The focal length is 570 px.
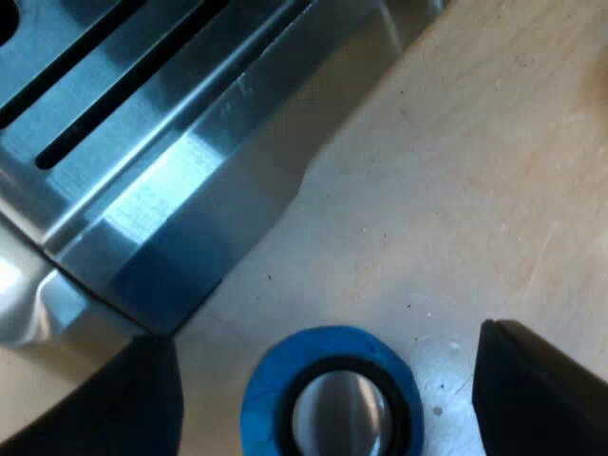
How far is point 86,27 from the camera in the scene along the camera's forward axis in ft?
0.460

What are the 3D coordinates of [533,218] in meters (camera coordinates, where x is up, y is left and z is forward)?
(0.008, -0.072, 0.187)

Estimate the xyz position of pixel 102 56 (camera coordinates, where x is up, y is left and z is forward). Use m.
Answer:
(0.044, 0.050, 0.138)

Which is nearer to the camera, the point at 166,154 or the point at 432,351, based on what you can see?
the point at 166,154

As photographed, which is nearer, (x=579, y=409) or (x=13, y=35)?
(x=579, y=409)

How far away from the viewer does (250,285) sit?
0.181m

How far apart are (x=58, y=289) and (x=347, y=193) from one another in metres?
0.097

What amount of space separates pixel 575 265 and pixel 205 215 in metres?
0.117

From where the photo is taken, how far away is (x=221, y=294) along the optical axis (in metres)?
0.180

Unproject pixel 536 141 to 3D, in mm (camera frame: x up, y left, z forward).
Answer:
(34, -75, 195)

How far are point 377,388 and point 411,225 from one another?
0.176 feet

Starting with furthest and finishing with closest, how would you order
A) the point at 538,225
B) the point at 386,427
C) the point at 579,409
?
the point at 538,225 > the point at 386,427 > the point at 579,409

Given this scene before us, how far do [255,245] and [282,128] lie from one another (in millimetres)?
49

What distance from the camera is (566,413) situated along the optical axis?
0.083 m

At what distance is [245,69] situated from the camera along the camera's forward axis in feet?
0.455

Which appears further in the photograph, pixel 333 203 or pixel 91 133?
pixel 333 203

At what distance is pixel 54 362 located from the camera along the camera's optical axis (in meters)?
0.135

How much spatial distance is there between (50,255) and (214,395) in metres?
0.069

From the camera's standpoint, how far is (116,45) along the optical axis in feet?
0.456

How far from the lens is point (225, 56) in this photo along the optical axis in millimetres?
139

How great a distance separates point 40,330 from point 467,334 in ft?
0.388

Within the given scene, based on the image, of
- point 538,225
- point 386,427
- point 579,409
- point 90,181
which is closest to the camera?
point 579,409

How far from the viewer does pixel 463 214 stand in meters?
0.187
